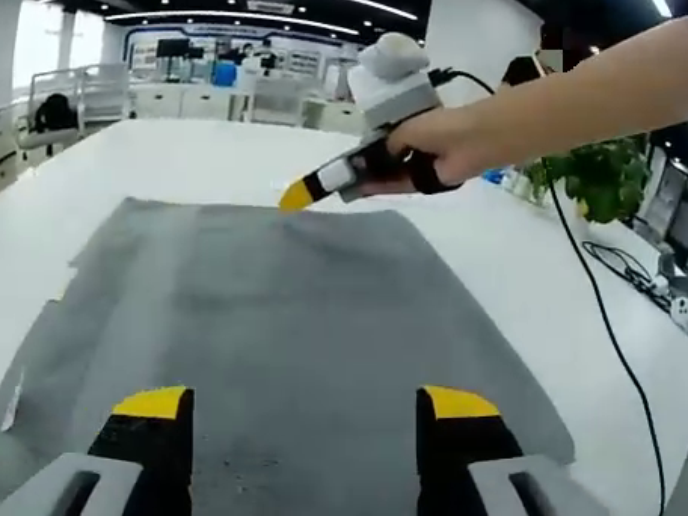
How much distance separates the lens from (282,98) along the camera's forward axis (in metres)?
2.44

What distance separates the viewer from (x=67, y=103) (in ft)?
4.71

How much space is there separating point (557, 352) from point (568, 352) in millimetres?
18

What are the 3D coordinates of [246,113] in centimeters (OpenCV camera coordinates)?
(-79.7, -120.2, 238.8)

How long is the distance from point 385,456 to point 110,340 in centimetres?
18.1

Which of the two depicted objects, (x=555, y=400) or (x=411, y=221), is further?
(x=411, y=221)

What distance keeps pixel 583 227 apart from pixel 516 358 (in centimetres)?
82.2

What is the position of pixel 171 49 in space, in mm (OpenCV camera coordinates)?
(-2920, -3621, 4056)

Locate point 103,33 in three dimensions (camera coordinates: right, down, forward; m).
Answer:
(-4.587, -4.369, 3.689)

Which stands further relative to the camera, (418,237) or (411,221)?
(411,221)

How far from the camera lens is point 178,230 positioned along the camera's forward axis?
29.3cm

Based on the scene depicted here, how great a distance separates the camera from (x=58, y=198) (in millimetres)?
288

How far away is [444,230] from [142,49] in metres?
6.78

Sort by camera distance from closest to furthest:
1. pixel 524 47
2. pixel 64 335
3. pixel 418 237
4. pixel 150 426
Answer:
pixel 150 426, pixel 64 335, pixel 418 237, pixel 524 47

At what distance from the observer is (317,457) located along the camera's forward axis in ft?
0.46

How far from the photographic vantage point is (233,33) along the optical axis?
458.2 cm

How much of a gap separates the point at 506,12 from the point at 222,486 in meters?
4.14

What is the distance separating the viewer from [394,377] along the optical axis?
0.653ft

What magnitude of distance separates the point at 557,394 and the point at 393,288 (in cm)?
18.1

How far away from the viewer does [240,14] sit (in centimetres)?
438.4

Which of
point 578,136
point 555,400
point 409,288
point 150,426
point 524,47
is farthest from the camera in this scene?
point 524,47

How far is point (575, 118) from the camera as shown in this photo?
0.527 ft
